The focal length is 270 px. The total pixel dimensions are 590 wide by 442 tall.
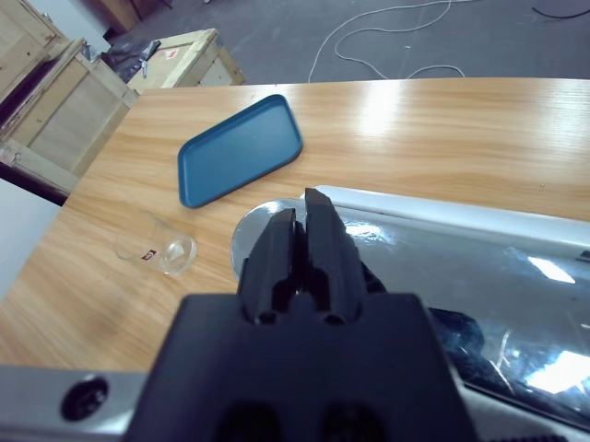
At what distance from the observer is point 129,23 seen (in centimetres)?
326.7

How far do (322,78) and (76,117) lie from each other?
130.5 centimetres

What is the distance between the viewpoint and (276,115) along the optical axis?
1.573 ft

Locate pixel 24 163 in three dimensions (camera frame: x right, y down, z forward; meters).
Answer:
(-0.779, -0.197, 0.743)

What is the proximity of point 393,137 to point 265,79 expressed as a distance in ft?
5.85

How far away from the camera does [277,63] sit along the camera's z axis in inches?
74.32

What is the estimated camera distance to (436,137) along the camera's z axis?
35.3 cm

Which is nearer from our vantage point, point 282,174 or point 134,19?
point 282,174

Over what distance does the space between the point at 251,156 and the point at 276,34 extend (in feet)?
6.90

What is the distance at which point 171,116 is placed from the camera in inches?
23.87

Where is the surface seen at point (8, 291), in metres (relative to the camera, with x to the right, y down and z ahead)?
(-0.627, 0.124, 0.562)

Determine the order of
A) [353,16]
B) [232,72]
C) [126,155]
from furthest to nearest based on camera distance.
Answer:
[353,16] > [232,72] > [126,155]

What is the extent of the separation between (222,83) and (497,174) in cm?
126.4

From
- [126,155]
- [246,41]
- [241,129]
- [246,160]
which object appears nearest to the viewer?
[246,160]

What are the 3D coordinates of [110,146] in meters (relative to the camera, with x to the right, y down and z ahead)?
(-0.464, -0.209, 0.656)

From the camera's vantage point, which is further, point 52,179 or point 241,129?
point 52,179

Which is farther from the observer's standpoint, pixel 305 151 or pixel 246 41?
pixel 246 41

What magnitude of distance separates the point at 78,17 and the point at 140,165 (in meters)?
3.99

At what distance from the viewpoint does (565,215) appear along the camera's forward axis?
0.27 m

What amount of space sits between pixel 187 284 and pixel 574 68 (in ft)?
5.67

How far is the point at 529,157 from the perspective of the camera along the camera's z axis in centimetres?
30.2

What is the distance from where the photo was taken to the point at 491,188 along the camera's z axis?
0.994ft

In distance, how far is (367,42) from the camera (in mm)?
1648
